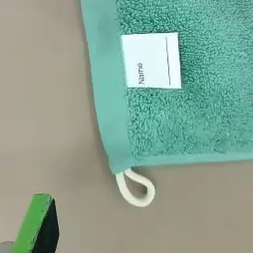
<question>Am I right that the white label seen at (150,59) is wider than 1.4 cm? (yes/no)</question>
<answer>Yes.</answer>
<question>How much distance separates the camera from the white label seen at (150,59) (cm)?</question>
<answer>19.8 cm.</answer>
